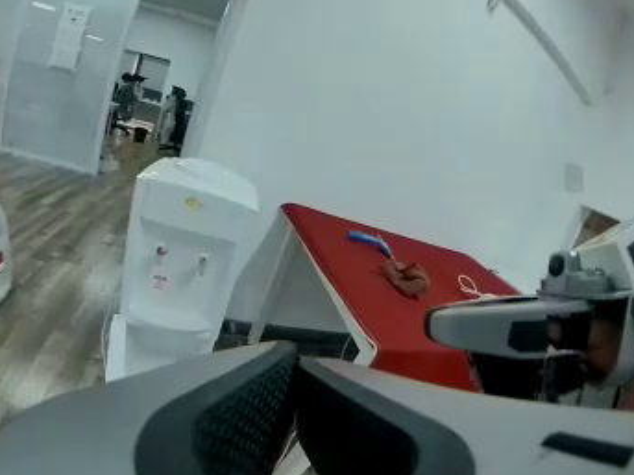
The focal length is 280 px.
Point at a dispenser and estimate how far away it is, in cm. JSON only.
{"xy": [187, 255], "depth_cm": 70.4}
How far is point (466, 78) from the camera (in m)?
1.135
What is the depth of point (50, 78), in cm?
218.1
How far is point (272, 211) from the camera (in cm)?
118.1
